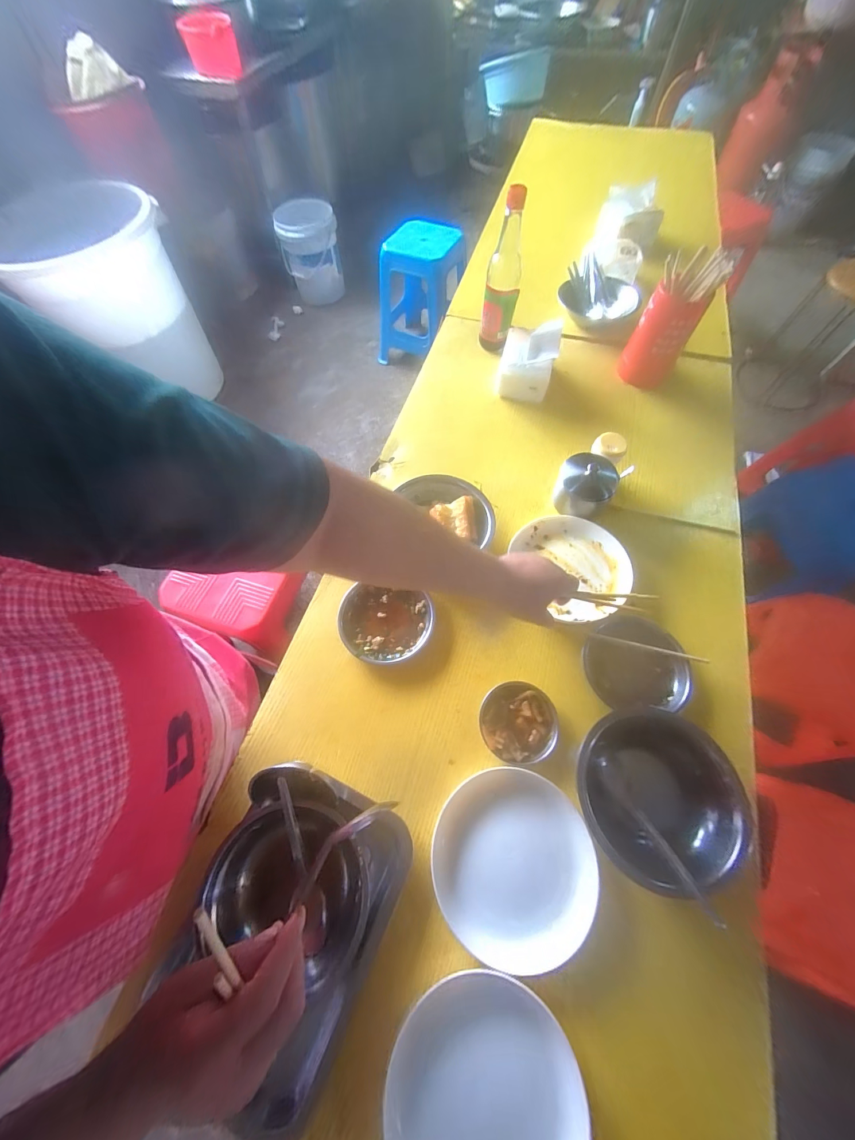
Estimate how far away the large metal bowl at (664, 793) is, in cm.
39.4
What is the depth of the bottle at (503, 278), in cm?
67.3
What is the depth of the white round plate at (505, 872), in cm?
39.5
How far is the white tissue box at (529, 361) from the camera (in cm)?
69.3
